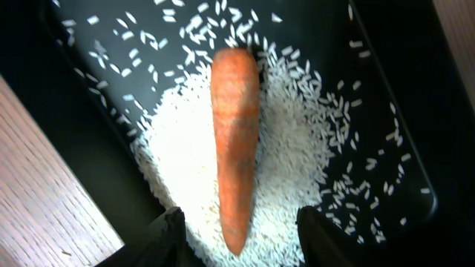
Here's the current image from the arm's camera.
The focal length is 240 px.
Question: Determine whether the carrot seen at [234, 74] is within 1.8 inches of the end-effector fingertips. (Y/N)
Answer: N

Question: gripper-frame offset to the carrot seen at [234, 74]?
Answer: left: 0.1 inches, up: 1.8 inches, forward: 2.1 inches

